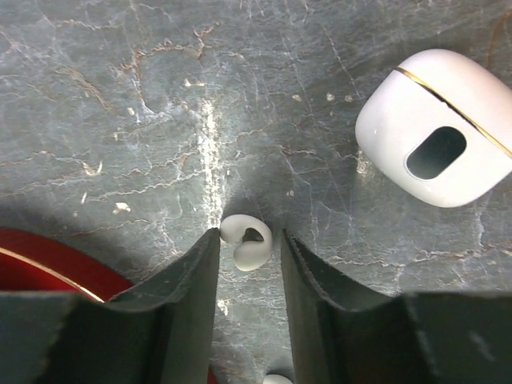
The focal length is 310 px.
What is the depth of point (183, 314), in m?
0.070
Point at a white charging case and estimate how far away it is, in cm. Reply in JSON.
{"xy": [434, 126], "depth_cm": 10.0}
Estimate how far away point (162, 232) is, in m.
0.166
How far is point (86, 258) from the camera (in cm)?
18.0
